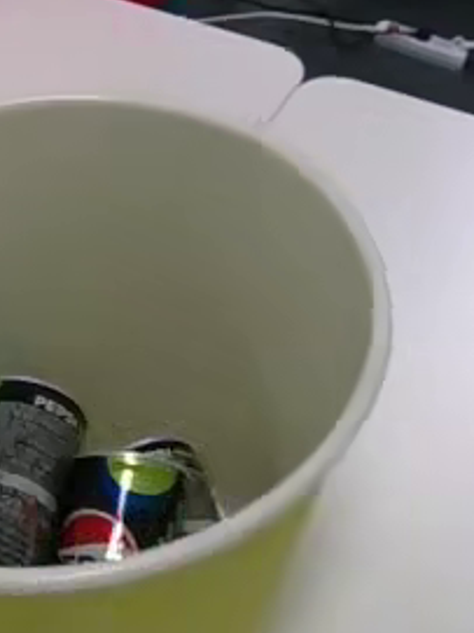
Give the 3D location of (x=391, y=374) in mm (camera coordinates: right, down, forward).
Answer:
(94, 36, 563)

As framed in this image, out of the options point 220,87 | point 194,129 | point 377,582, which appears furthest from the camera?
point 220,87

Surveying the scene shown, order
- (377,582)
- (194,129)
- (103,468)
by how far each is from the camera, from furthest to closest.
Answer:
(377,582), (103,468), (194,129)

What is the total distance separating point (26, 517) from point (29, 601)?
14.4cm

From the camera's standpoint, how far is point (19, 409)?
0.397 metres

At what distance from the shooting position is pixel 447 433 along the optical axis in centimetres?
53.4

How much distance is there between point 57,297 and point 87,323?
0.021 meters

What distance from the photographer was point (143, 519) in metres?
0.377

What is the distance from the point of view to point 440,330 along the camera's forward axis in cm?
58.9

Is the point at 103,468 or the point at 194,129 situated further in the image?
the point at 103,468

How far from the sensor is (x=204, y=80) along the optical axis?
2.515ft

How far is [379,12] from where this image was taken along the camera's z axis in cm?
243.9

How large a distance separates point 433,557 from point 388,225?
0.852 ft

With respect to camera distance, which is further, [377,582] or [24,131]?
[377,582]

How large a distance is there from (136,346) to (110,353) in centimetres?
1.5

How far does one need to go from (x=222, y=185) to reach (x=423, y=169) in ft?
1.224

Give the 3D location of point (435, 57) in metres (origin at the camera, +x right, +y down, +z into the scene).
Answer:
(0.485, -0.633, 2.273)

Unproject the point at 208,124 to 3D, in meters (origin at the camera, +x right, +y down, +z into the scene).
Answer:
(-0.011, -0.073, 0.352)

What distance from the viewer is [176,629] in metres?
0.271

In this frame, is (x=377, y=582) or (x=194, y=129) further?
(x=377, y=582)

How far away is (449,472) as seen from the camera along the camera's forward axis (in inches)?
20.28

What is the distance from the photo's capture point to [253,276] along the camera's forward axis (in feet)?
1.230

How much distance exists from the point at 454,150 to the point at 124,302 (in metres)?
0.390
